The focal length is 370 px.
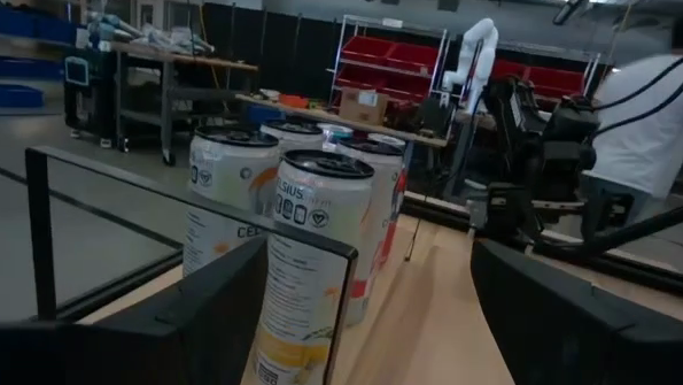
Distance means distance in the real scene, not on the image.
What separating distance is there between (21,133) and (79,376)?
4.678 meters

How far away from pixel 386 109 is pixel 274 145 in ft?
9.934

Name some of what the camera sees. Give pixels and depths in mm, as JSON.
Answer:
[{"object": "black rod", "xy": [37, 232], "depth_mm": 237}]

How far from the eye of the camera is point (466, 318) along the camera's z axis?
0.450m

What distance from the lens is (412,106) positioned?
3.114 m

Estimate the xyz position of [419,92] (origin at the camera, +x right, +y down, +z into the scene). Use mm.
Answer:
(857, -1098, 4085)

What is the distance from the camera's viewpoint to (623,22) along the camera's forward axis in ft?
13.057

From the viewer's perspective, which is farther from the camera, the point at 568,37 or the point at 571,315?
the point at 568,37

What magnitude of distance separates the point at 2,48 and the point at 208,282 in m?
5.830

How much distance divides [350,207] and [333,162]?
32mm

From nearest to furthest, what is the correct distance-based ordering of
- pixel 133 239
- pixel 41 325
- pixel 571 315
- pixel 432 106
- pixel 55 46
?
pixel 41 325, pixel 571 315, pixel 133 239, pixel 432 106, pixel 55 46

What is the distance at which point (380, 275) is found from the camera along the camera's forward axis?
421 millimetres

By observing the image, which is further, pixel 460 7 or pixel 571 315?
pixel 460 7

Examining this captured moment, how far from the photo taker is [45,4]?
4266 mm

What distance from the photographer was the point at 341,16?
4495 mm

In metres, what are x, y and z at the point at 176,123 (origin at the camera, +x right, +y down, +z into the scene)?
(-1.817, -0.757, 4.082)

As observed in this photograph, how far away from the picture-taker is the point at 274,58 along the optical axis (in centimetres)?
437.3

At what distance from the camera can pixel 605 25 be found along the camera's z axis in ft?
13.144
